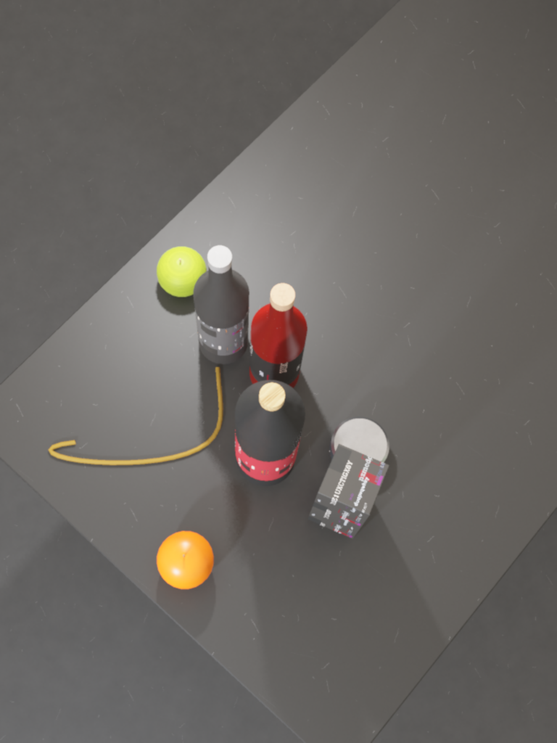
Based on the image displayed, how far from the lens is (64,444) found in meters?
1.423

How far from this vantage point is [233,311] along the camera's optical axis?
1.298 metres

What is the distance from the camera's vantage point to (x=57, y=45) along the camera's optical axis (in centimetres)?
244.6

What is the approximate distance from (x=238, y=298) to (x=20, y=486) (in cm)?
100.4

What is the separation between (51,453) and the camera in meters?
1.418

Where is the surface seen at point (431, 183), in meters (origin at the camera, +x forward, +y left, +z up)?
(1.591, -0.251, 0.307)

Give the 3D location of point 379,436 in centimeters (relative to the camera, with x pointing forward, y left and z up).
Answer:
(141.5, -14.7, -9.5)

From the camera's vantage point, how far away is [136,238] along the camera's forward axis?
7.495ft

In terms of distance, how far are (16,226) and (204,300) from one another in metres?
1.149

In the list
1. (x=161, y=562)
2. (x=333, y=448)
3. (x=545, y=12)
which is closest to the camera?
(x=161, y=562)

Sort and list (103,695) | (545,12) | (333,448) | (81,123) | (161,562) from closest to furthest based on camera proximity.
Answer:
(161,562), (333,448), (545,12), (103,695), (81,123)

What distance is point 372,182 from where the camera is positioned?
1.588m

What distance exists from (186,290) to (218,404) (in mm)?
179

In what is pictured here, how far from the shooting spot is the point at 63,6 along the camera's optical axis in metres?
2.484

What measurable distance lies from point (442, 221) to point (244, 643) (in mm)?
729

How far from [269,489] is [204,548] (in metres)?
0.146

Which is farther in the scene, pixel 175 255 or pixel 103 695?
pixel 103 695

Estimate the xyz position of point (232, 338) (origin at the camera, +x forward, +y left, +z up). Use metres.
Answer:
(1.381, 0.065, 0.047)

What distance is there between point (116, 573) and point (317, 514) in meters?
0.824

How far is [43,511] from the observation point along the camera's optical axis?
207.2 centimetres

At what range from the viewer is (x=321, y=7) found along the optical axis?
2.513 meters

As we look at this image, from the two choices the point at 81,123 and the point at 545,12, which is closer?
the point at 545,12

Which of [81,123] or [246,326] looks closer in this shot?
[246,326]
